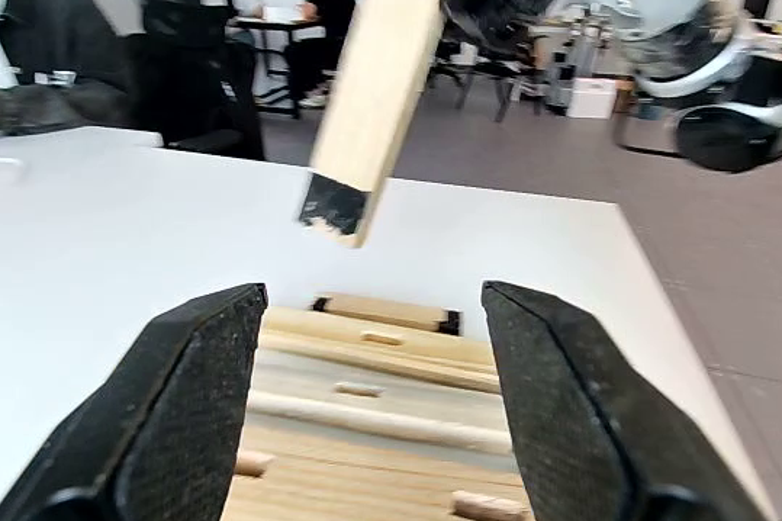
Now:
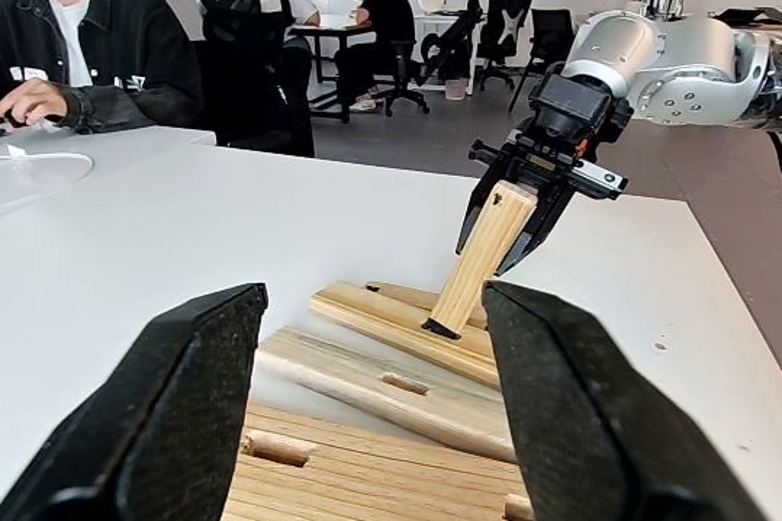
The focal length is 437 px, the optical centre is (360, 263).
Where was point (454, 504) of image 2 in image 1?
[406, 503]
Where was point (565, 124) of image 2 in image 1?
moved
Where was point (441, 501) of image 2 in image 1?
[394, 501]
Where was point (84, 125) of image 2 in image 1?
[14, 127]
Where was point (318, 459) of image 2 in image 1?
[276, 469]
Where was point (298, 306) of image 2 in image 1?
hidden
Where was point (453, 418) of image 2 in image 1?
[404, 420]
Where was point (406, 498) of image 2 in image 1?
[361, 501]
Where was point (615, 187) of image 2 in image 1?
moved
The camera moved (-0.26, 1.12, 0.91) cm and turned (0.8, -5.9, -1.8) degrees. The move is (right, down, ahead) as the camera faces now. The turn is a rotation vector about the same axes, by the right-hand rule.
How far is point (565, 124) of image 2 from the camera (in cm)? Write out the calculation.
Match in image 1: it moved, so can't triangulate
Depth by eye ≈ 26.9 cm
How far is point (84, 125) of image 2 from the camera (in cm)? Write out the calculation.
Match in image 1: (14, 127)
Lens distortion: small
With the camera's turn undone = (14, 127) rotated by (-0.8, 5.9, 1.8) degrees = (87, 134)
Disparity in y = 134 − 125 = 9 px, too small to triangulate
Depth by eye ≈ 84.8 cm
